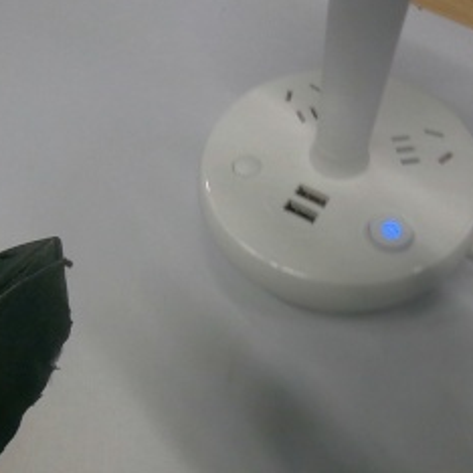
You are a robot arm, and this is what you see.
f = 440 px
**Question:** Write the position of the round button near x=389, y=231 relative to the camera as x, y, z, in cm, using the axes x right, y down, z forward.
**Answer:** (5.6, 0.1, 16.1)

